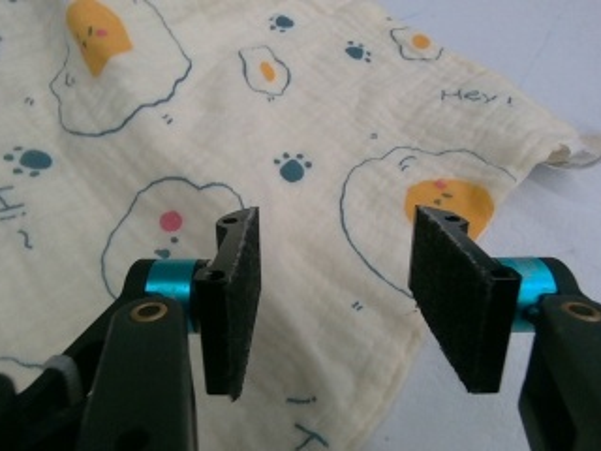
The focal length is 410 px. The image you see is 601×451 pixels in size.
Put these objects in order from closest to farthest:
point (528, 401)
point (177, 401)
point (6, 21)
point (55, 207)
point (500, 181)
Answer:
point (177, 401)
point (528, 401)
point (55, 207)
point (500, 181)
point (6, 21)

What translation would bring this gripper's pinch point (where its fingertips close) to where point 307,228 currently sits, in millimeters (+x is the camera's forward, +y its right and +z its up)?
(46, -5, 7)

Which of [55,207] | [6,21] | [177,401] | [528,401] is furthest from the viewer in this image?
[6,21]

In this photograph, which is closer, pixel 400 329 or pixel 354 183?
pixel 400 329

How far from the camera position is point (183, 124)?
0.584 ft

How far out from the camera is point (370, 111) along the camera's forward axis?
0.196m

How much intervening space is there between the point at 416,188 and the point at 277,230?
0.064 m

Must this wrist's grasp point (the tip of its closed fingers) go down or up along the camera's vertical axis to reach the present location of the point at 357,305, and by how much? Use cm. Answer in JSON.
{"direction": "down", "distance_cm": 2.0}

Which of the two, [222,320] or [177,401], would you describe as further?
[222,320]

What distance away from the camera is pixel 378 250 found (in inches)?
6.18

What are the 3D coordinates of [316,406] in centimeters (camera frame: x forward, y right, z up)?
(12.6, 0.5, -5.6)

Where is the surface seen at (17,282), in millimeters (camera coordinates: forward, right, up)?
(134, -95, -19)

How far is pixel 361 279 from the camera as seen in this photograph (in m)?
0.150

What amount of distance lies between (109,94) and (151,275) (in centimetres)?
13.6

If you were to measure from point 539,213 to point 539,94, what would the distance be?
0.266ft

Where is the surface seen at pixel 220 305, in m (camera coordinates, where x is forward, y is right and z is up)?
(0.073, -0.014, -0.014)

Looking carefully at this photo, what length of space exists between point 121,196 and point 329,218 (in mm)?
81

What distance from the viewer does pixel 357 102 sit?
0.652 ft

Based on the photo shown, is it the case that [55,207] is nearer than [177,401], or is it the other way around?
[177,401]

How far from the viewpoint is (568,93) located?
223 millimetres

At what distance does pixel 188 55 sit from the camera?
7.96 inches

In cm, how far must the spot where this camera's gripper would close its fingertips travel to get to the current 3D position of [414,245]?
2.3

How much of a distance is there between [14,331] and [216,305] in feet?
0.309

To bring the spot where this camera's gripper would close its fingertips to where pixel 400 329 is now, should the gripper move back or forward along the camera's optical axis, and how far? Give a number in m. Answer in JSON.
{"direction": "forward", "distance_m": 0.030}

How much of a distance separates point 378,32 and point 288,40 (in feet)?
0.174

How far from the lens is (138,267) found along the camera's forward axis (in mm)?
83

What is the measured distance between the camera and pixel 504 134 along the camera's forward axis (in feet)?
0.622
